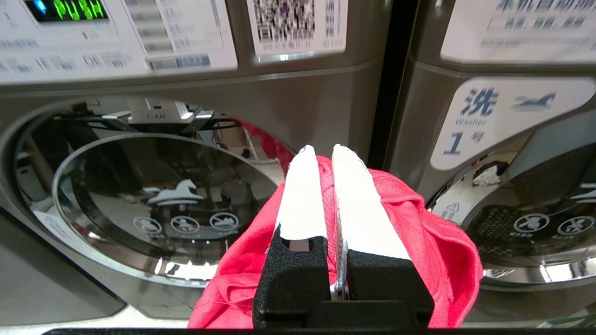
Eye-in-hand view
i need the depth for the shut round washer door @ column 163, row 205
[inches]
21.3 in.
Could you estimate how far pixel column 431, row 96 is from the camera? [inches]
14.5 in.
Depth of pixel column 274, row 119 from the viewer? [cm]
39.7 cm.
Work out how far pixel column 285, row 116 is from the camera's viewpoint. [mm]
394 mm.
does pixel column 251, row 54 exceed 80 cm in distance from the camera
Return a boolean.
False
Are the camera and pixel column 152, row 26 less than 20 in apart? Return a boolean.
True
